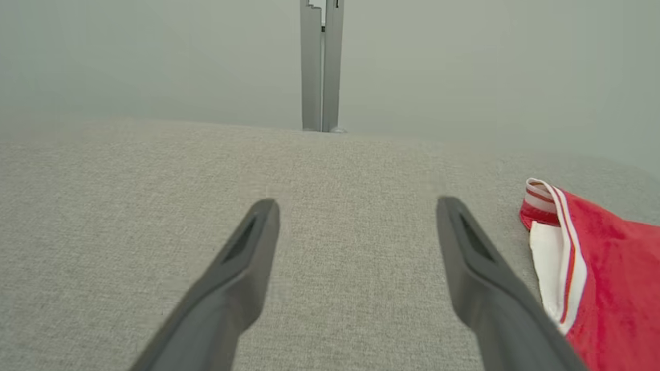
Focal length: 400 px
- Can you tell how far the point at (281, 154) is from the camera?
- 406 millimeters
- Depth estimate for the point at (584, 337), please.
- 226 millimeters
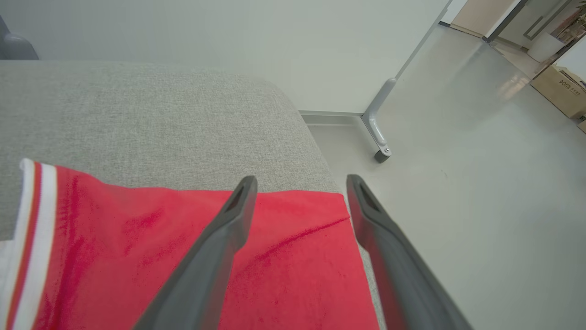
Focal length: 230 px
- Can you tell how far the wheeled frame leg seen at (377, 133) is from the camera?
- 886 millimeters
- Depth estimate for the garment seen at (138, 256), please.
- 138 millimeters
